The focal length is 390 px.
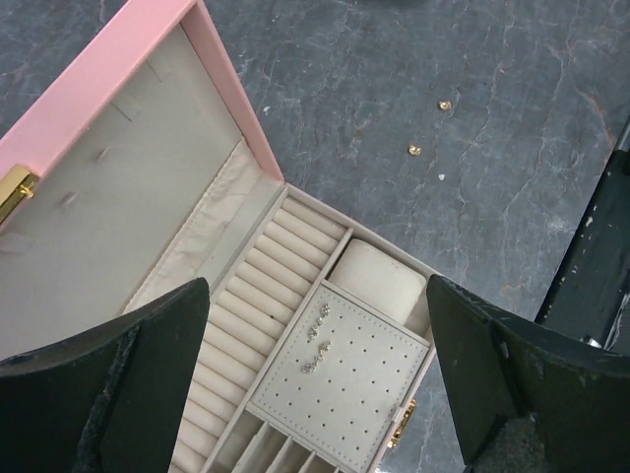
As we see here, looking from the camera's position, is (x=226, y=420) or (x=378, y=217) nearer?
(x=226, y=420)

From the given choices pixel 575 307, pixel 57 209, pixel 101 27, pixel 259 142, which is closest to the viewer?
pixel 57 209

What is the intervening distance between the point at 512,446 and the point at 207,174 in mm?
228

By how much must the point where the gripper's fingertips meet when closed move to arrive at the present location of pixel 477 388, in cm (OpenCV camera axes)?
(4.3, 2.2, -4.7)

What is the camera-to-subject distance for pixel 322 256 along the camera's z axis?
1.033 ft

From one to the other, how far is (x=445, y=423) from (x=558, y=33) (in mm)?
466

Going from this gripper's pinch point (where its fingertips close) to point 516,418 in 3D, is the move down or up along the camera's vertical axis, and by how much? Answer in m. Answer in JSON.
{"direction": "down", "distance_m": 0.020}

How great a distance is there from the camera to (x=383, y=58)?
444 mm

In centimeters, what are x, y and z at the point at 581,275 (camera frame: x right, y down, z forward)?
(26.5, 3.8, 38.9)

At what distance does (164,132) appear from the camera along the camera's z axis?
0.20m

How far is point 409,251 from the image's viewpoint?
1.284 feet

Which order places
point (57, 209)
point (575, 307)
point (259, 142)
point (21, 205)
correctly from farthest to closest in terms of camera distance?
point (575, 307) > point (259, 142) > point (57, 209) > point (21, 205)

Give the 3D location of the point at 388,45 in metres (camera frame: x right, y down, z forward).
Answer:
(0.079, -0.224, 0.449)

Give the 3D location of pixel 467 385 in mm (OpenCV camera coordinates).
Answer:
(42, 42, 109)

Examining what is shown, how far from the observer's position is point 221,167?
0.880 feet

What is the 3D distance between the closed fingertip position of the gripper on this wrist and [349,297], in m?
0.16

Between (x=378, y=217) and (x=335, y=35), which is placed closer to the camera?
(x=378, y=217)

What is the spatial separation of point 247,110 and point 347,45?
0.27 metres

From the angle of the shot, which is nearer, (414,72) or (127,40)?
(127,40)

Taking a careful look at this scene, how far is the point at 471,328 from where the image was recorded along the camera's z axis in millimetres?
106

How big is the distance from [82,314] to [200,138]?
0.12 meters

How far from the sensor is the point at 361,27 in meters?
0.45

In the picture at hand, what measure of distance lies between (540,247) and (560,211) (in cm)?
4.8

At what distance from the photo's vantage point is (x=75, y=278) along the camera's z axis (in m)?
0.20

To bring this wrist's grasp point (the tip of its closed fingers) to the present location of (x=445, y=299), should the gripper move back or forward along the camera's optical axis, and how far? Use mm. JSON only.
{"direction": "back", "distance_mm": 21}

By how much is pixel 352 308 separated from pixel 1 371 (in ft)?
0.82

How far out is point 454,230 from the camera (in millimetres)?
399
